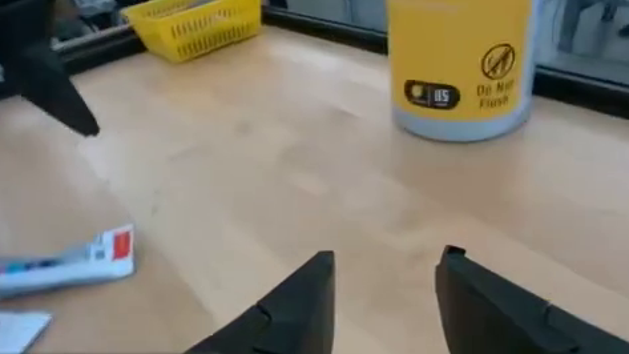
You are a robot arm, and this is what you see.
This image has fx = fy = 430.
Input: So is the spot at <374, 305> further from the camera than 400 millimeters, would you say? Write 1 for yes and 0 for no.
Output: 0
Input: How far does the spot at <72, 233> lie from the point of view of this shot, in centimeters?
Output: 29 centimeters
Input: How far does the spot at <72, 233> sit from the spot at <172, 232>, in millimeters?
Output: 72 millimeters
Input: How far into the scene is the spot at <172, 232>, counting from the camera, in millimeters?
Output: 277 millimeters
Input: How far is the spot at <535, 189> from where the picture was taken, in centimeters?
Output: 26 centimeters
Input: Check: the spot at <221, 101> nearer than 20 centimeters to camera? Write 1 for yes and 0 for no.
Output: 0
